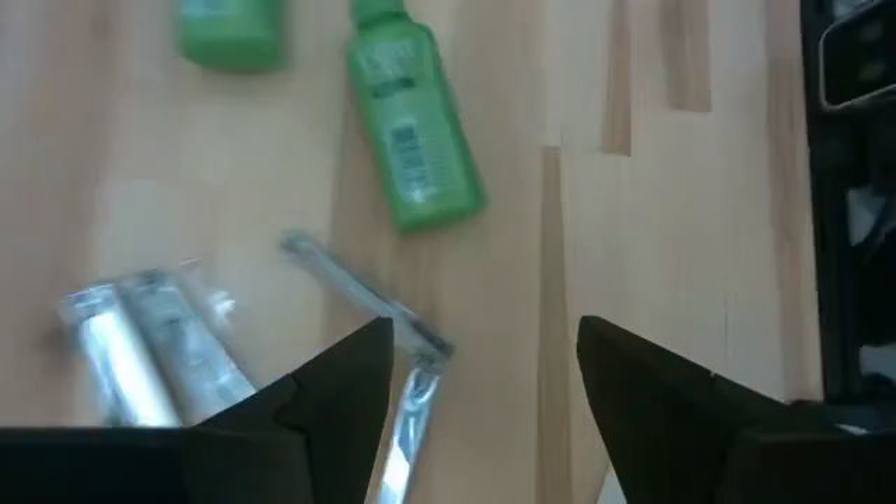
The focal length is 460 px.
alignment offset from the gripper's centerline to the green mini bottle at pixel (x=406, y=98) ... Left: 0.027 m and up: 0.053 m.
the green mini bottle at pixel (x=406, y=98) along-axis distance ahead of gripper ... 0.086 m.
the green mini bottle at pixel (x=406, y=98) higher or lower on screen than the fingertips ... Higher.
